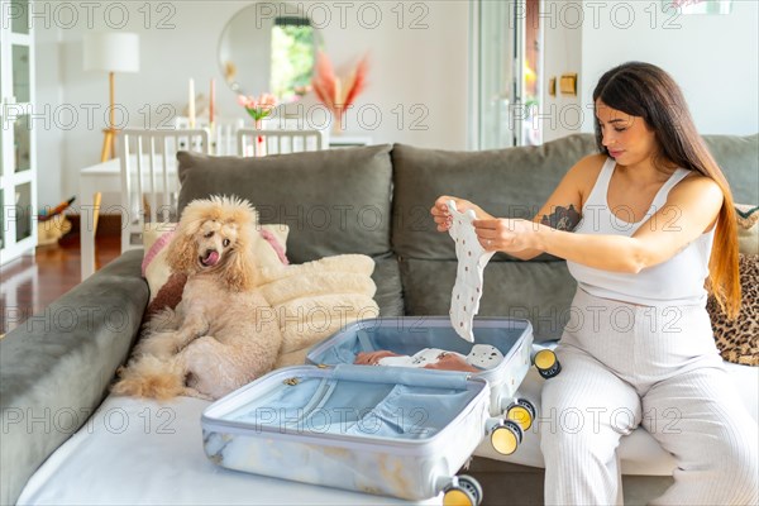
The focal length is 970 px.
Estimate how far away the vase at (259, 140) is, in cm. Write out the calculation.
Endpoints: (259, 118), (260, 156)
True size ≈ 17.5 cm
Apparent size = sqrt((260 - 259)^2 + (156 - 118)^2) = 38 px
Distance from the camera = focal length * true size / apparent size = 970 * 17.5 / 38 = 446.7 cm
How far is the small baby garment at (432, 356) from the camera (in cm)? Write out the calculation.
Endpoints: (380, 359), (501, 362)
True size ≈ 27.9 cm
Apparent size = sqrt((501 - 380)^2 + (362 - 359)^2) = 121 px
Distance from the camera = focal length * true size / apparent size = 970 * 27.9 / 121 = 223.7 cm
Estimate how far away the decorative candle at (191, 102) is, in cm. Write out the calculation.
Endpoints: (190, 78), (192, 127)
True size ≈ 27.5 cm
Apparent size = sqrt((192 - 190)^2 + (127 - 78)^2) = 49 px
Distance from the camera = focal length * true size / apparent size = 970 * 27.5 / 49 = 544.4 cm
